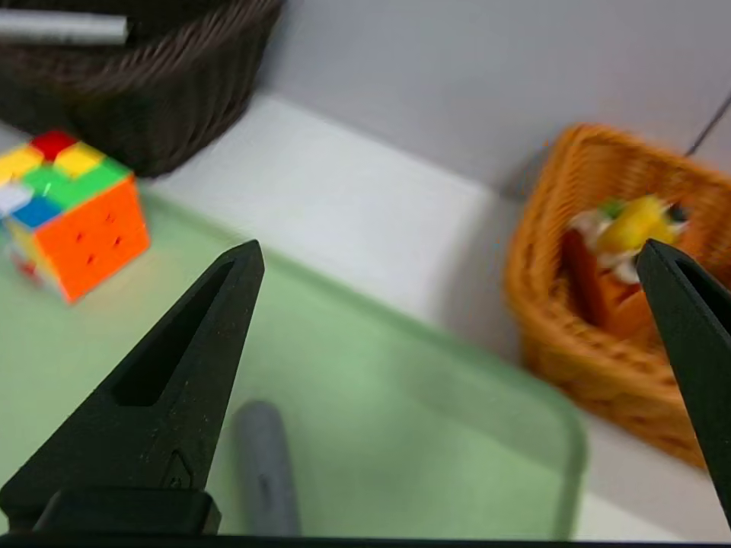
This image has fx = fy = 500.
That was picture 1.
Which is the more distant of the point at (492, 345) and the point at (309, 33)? The point at (309, 33).
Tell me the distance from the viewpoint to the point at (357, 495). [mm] ~232 millimetres.
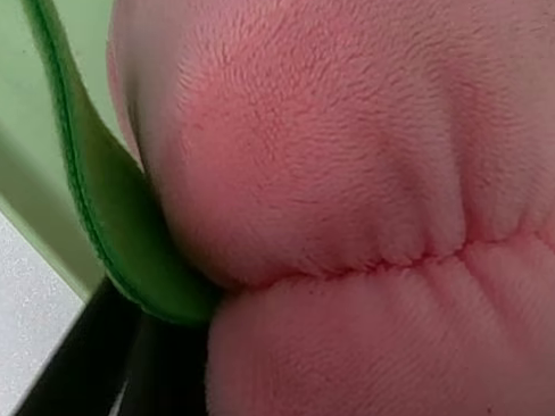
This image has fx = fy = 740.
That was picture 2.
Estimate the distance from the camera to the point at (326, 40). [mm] ~85 millimetres.
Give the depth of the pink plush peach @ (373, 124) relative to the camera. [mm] ~85 millimetres.
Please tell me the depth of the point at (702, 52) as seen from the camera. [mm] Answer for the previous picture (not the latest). ~275 millimetres.
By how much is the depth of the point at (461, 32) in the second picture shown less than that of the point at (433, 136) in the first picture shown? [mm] 313 millimetres.
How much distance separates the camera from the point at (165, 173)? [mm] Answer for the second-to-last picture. ~364 millimetres.
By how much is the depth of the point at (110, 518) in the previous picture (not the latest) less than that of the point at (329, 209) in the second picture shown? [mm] 25 millimetres.
